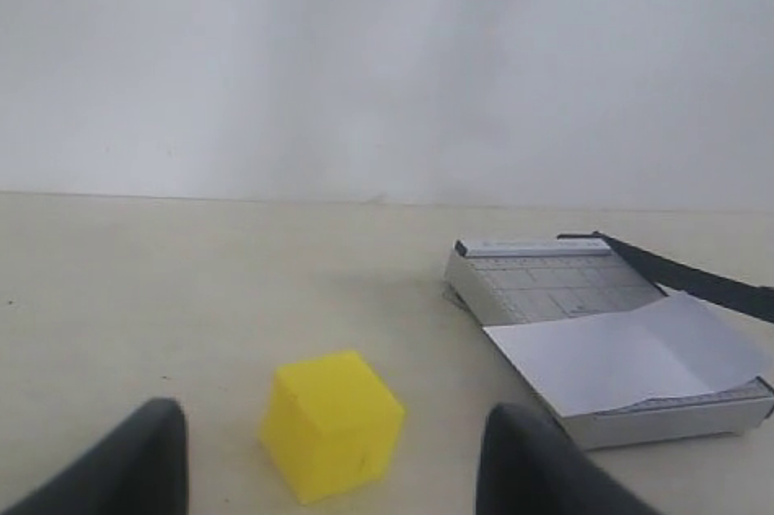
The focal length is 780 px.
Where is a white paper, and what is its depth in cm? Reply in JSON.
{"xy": [668, 347], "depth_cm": 64.1}
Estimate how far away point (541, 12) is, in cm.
76.0
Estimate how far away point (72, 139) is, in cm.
69.1
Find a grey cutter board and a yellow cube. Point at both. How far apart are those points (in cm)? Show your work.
Grey cutter board: pixel (514, 282), depth ≈ 68.0 cm
Yellow cube: pixel (333, 421), depth ≈ 45.7 cm
Offset in the image plane ≈ 17.4 cm
Depth offset = 68.0 − 45.7 = 22.3 cm
Distance = √(offset in the image plane² + depth offset²) = √(17.4² + 22.3²) = 28.3 cm
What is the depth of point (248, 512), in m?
0.467
